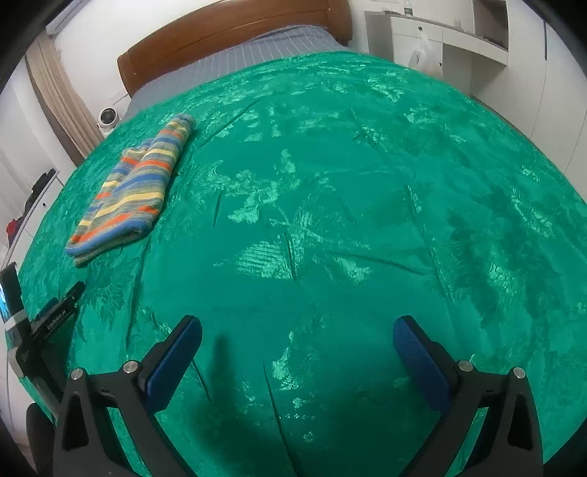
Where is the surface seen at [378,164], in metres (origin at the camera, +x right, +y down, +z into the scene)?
(0.077, -0.083, 0.193)

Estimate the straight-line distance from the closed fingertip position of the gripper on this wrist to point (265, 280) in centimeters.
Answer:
3.1

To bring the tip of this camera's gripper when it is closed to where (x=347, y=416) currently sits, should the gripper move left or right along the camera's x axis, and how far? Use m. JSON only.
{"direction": "right", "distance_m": 0.025}

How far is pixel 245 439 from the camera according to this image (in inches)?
3.54

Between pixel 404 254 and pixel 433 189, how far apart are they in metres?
0.079

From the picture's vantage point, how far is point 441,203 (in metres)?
0.155

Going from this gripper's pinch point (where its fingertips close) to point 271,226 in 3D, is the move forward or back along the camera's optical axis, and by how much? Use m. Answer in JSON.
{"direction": "forward", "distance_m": 0.040}

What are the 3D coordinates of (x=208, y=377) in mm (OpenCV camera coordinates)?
(-52, 75, 113)

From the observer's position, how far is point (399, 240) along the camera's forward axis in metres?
0.143

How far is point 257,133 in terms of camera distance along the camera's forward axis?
0.880ft

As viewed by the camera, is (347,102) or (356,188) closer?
(356,188)

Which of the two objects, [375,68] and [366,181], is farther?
[375,68]

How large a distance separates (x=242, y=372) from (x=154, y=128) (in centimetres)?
64.6

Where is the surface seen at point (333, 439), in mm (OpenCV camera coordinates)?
(19, 96, 85)

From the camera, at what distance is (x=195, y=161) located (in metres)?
0.263

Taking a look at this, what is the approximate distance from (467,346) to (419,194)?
124 millimetres

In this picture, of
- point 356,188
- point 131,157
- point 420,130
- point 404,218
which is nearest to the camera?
point 404,218

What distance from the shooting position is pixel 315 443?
3.36 inches

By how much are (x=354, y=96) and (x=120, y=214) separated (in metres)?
0.380

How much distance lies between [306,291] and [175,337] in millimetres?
79

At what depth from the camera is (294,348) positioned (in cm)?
11.7

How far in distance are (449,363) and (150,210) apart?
10.70 inches

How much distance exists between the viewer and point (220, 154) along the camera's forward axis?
0.839ft

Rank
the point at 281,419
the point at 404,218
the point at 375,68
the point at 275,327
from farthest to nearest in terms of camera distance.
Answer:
the point at 375,68 → the point at 404,218 → the point at 275,327 → the point at 281,419

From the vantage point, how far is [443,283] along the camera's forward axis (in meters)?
0.120

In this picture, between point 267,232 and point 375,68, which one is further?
point 375,68

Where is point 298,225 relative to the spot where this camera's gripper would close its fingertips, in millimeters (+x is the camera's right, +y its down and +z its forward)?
(0, -56, 36)
